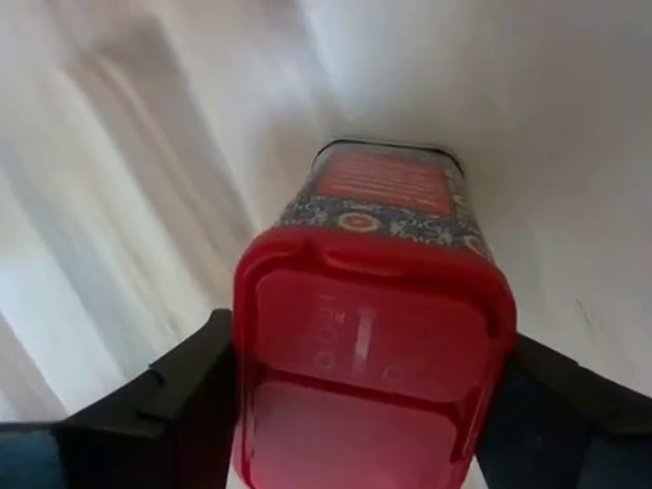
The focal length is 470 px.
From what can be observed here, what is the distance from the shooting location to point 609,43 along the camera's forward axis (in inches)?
5.72

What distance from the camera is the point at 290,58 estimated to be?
157 millimetres

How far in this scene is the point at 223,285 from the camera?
0.192m

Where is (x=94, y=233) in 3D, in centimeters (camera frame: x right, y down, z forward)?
(-9.7, -0.5, 19.0)

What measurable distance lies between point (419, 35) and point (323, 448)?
0.412 feet

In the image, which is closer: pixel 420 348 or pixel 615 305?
pixel 420 348

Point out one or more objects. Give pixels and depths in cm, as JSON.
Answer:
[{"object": "red tin", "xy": [372, 334], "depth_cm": 8.1}, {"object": "red lid", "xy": [269, 320], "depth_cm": 8.2}]

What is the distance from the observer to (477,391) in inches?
3.26

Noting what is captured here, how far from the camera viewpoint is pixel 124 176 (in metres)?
0.180

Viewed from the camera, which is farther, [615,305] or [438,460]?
[615,305]

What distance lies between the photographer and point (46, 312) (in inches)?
8.21

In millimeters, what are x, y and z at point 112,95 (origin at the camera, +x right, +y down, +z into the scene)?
(-79, -55, 168)

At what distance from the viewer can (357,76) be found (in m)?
0.157

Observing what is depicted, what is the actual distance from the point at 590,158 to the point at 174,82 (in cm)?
14.4

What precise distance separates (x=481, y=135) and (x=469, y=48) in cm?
2.8

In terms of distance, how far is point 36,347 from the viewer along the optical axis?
21.7cm

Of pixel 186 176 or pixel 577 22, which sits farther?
pixel 186 176
